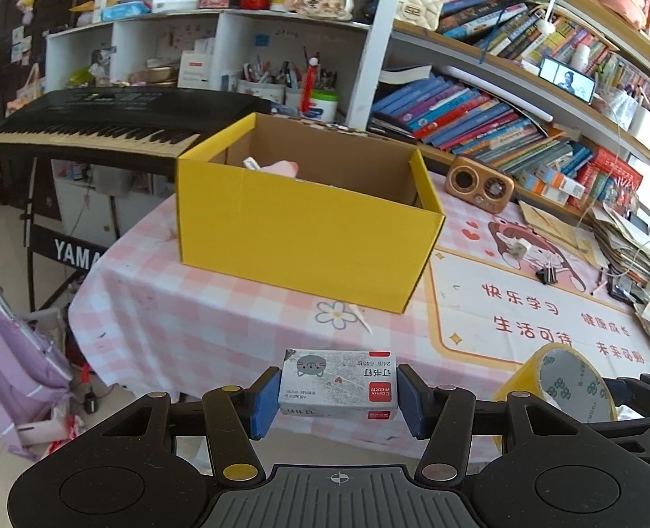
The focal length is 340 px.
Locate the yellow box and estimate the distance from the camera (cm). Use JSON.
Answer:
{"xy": [310, 231], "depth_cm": 29.2}

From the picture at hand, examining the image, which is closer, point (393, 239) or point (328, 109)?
point (393, 239)

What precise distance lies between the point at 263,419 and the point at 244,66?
0.970 metres

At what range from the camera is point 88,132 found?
0.598m

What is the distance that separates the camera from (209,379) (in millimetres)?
374

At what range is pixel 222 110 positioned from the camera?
0.682 meters

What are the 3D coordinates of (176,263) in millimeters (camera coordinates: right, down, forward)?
(-156, -3, 334)

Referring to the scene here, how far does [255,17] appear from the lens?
80.9cm

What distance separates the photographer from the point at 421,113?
772 mm

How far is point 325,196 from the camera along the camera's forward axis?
0.271 meters

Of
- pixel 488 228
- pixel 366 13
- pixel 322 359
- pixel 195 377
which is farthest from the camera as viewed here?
pixel 366 13

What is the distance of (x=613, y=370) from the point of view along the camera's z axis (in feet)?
1.066

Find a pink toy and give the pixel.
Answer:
[279, 167]

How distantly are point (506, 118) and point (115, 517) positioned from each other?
0.948m

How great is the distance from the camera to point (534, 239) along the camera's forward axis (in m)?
0.597

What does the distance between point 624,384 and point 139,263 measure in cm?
44.1

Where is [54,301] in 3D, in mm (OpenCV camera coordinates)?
(-1143, 127, 1088)

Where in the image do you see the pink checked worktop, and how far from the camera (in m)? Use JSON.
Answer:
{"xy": [213, 308], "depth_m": 0.303}

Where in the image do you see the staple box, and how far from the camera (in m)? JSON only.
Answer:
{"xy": [337, 381], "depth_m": 0.131}

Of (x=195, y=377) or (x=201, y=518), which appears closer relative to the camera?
(x=201, y=518)

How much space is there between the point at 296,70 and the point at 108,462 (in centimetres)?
102.2
